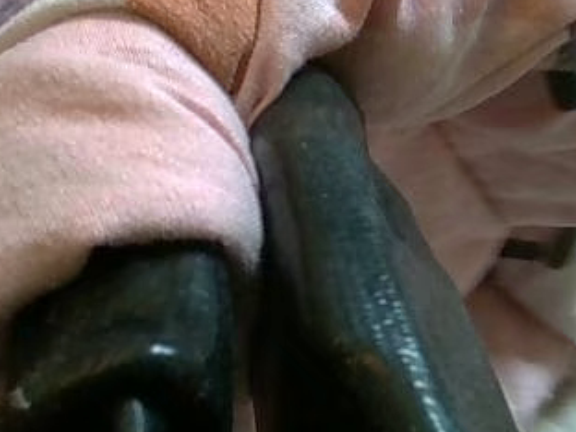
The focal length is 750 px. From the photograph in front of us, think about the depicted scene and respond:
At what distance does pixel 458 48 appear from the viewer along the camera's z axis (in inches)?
3.99

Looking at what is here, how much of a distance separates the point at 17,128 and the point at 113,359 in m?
0.022

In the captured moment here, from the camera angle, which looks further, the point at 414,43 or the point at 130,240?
the point at 414,43

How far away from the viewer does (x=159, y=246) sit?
58 millimetres

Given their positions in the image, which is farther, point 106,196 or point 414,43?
point 414,43

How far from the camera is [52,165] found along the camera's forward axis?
0.194 ft

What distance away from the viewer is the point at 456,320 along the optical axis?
6.7 cm

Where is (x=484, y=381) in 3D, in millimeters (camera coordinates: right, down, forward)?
(19, 16, 75)

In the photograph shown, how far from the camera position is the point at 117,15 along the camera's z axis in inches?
3.01

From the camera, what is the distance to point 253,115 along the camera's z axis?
78 millimetres

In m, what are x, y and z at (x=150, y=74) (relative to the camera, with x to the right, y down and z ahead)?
(-0.013, -0.013, 0.068)

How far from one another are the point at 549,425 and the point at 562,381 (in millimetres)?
21

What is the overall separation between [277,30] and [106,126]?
0.027m

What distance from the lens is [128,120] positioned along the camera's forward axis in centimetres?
6.3

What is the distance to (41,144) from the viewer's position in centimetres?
6.1

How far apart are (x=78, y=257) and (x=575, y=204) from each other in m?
0.117
